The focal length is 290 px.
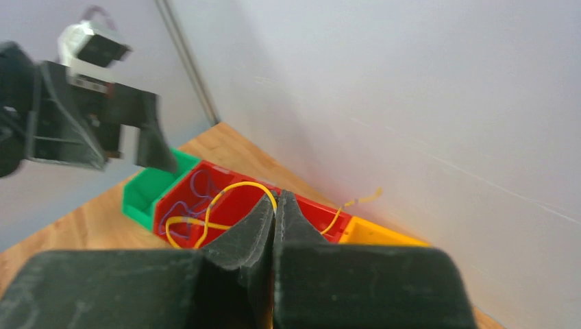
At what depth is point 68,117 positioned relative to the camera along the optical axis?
28.2 centimetres

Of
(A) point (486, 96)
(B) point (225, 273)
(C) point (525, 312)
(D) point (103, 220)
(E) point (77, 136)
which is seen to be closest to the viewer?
(B) point (225, 273)

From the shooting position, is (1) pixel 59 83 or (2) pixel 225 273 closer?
(2) pixel 225 273

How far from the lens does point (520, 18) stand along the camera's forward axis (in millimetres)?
205

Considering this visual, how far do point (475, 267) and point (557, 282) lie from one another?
3.53 inches

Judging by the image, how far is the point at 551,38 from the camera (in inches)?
7.80

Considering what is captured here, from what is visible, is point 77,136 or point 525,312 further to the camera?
point 525,312

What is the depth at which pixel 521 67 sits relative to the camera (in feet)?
0.72

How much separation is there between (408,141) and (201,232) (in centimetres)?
39.6

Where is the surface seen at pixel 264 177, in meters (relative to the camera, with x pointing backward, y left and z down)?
(-0.699, 0.054, 0.034)

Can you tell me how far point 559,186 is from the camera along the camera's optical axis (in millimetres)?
246

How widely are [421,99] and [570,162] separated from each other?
13.1 centimetres

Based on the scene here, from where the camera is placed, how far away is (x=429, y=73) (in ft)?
0.93

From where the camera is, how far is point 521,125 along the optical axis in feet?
0.79

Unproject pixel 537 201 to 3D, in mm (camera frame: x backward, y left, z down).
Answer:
(-267, -229, 35)

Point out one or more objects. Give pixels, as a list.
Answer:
- purple cable (198, 192)
- thin yellow cable (245, 184)

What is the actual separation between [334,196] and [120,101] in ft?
1.31

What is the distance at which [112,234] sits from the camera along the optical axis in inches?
25.93
